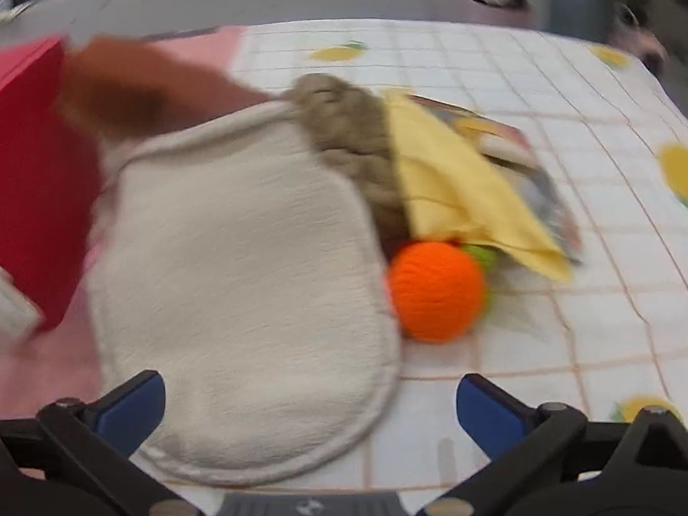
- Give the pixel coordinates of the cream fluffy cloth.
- (245, 282)
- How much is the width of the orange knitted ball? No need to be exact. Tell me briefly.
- My estimate is 40 millimeters.
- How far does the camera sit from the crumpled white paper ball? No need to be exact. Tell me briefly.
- No crumpled white paper ball in view, so I can't say.
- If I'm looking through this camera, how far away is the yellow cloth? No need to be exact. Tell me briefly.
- Approximately 208 millimeters.
